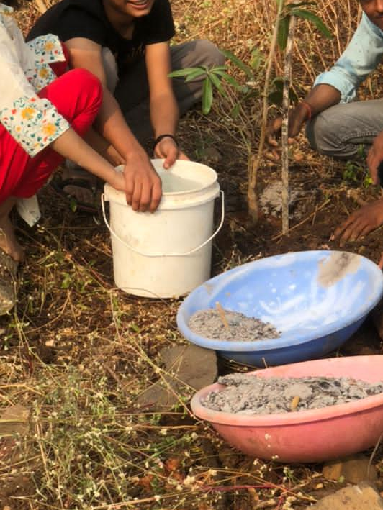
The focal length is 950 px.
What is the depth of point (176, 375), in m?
2.449
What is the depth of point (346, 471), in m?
2.143
